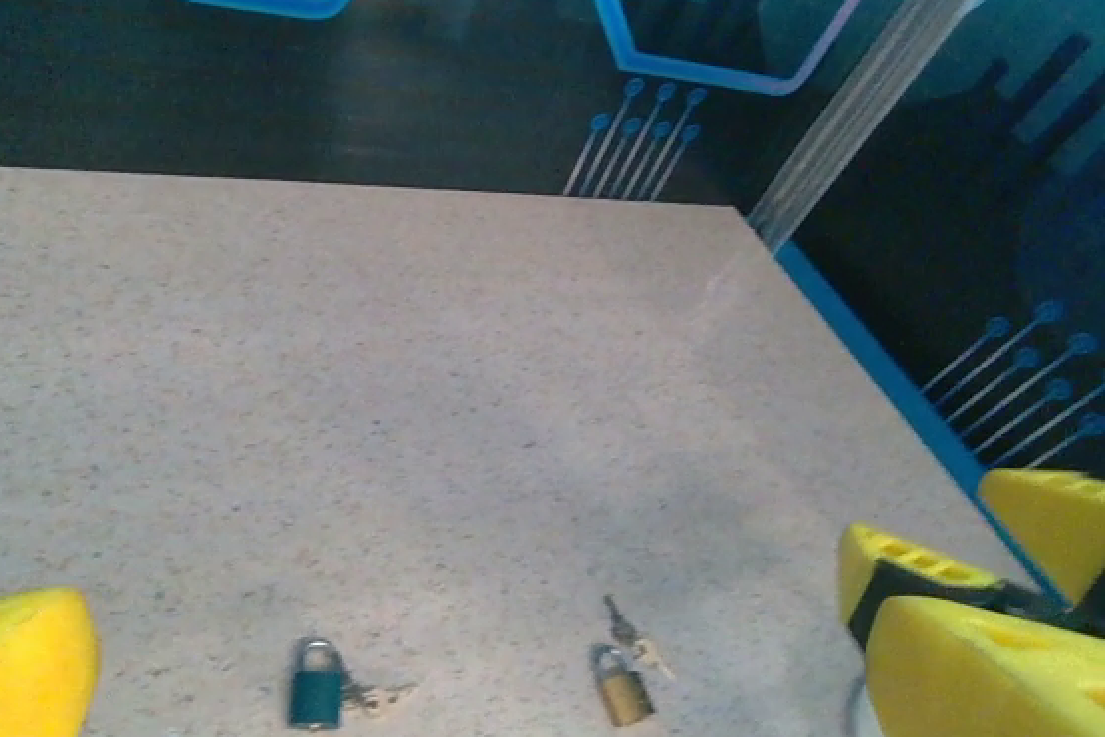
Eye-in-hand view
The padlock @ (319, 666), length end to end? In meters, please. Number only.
0.045
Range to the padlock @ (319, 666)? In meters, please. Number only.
0.392
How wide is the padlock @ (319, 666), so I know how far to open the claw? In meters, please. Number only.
0.026
